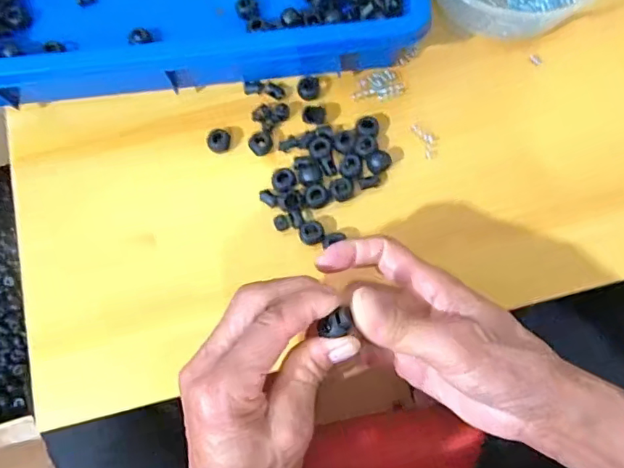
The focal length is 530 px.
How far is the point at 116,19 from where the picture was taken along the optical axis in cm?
40.5

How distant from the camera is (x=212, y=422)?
0.761 ft

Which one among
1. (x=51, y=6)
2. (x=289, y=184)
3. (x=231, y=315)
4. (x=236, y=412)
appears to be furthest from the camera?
(x=51, y=6)

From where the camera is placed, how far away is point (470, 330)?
25.6 cm

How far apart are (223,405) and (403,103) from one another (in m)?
0.250

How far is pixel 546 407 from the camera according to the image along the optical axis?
25.5 cm

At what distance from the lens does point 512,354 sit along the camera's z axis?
0.822 feet

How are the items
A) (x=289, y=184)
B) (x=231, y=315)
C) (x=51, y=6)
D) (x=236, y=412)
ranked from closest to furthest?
(x=236, y=412)
(x=231, y=315)
(x=289, y=184)
(x=51, y=6)

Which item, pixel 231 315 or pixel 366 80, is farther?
pixel 366 80

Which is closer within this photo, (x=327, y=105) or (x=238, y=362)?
(x=238, y=362)

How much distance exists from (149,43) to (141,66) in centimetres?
2.0

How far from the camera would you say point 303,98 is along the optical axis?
15.28 inches

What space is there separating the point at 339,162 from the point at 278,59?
93 millimetres

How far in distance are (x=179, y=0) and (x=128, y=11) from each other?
0.131 ft

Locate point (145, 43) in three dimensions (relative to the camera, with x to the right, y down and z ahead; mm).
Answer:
(-125, -142, 397)

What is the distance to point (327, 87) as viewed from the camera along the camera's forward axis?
39.1 centimetres

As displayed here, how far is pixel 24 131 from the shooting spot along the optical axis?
1.290 feet

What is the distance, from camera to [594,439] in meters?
0.255

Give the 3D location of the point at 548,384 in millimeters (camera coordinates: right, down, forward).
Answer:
(112, 71, 251)

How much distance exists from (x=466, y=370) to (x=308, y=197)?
0.529 feet

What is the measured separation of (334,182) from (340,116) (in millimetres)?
53

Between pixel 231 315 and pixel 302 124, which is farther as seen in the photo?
pixel 302 124

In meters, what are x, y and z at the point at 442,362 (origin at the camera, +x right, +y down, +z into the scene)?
(0.063, 0.062, 0.254)
